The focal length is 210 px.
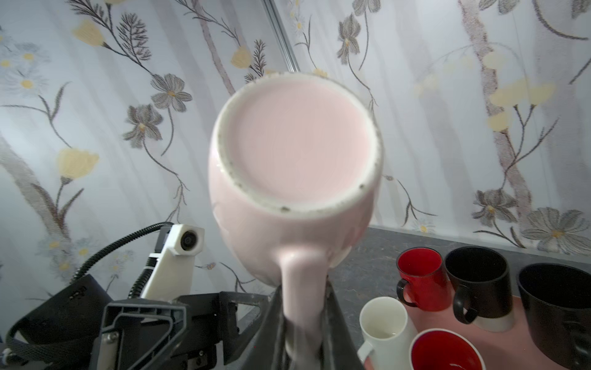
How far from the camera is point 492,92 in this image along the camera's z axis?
44.1cm

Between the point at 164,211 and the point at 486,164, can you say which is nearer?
the point at 486,164

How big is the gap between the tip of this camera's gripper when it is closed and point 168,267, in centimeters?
20.1

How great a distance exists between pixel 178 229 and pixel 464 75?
612 millimetres

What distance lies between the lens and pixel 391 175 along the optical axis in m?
0.709

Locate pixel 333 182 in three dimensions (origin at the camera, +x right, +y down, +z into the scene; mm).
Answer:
(9, 1, 63)

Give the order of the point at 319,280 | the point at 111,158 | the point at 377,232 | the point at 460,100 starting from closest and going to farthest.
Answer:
the point at 319,280
the point at 460,100
the point at 111,158
the point at 377,232

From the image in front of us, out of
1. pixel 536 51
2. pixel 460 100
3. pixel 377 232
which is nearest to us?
pixel 536 51

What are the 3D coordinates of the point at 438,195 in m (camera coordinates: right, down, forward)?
(0.395, 0.050, 0.611)

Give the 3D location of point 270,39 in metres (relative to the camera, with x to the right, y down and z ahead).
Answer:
(-0.128, -0.496, 0.801)

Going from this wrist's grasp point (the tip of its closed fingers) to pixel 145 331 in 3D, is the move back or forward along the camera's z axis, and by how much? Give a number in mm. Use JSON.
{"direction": "forward", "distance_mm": 71}

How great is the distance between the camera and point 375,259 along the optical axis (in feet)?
2.089

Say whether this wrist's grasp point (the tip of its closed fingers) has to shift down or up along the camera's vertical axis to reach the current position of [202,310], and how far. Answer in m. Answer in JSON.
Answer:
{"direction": "down", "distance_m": 0.087}

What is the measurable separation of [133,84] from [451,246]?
0.966 metres

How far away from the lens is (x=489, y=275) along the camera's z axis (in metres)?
0.371

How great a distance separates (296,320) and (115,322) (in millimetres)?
178

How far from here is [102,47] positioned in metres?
0.550

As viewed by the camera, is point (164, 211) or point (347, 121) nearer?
point (347, 121)

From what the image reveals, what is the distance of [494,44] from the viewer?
413 mm

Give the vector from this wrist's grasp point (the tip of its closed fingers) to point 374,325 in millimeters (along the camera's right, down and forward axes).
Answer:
(130, 201, 287)

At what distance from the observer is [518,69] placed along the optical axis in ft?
1.314

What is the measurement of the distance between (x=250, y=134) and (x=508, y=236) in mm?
694

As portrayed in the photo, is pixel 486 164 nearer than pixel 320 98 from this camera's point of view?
No

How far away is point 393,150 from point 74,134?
0.870 metres

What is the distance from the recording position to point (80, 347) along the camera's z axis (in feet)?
0.655

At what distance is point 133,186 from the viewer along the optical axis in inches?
22.59

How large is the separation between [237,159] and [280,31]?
36.15 inches
